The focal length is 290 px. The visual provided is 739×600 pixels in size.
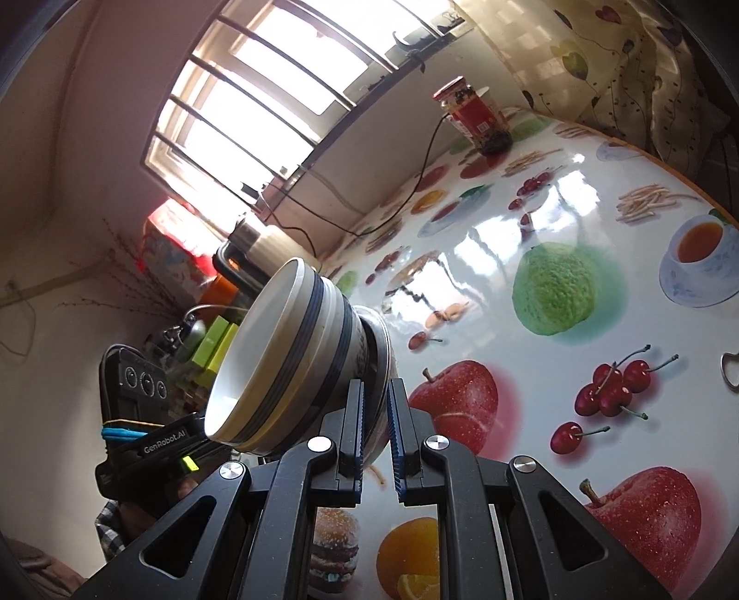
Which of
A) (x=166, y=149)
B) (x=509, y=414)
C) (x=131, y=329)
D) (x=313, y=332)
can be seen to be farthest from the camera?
(x=131, y=329)

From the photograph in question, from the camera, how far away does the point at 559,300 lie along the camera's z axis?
0.544 feet

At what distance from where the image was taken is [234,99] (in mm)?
546

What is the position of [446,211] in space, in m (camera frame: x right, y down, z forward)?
(0.112, -0.147, 0.380)

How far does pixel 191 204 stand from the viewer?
2.505ft

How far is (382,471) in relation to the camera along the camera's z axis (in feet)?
0.646

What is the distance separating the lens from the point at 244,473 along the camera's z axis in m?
0.064

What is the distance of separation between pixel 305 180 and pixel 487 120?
19.92 inches

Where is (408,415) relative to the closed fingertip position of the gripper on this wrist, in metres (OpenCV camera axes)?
(0.012, -0.002, -0.037)

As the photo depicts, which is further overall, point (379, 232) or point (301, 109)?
point (301, 109)

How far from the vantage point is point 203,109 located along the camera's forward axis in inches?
22.18

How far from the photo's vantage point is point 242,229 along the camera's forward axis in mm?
573

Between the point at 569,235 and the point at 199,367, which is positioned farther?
the point at 199,367

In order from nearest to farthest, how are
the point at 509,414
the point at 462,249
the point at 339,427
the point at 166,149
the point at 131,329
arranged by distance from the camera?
1. the point at 339,427
2. the point at 509,414
3. the point at 462,249
4. the point at 166,149
5. the point at 131,329

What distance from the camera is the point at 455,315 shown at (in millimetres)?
245

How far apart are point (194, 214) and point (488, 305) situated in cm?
93.8

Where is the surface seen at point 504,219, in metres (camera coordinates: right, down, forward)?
(0.145, -0.101, 0.267)

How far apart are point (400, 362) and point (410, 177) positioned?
0.543 meters

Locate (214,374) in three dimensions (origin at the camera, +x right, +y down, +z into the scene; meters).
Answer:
(-0.398, 0.157, 0.645)

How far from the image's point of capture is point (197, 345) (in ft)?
2.247

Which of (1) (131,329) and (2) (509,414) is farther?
(1) (131,329)

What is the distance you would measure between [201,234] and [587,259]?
95.0 cm

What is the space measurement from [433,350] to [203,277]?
768mm

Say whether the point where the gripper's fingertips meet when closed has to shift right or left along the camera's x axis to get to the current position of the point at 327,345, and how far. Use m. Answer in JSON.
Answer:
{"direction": "left", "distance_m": 0.018}

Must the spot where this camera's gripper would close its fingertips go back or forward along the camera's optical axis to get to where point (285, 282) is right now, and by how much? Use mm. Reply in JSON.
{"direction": "forward", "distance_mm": 40}

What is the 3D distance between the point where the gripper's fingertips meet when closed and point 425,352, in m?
0.128

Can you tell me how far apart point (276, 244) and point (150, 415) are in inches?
19.20
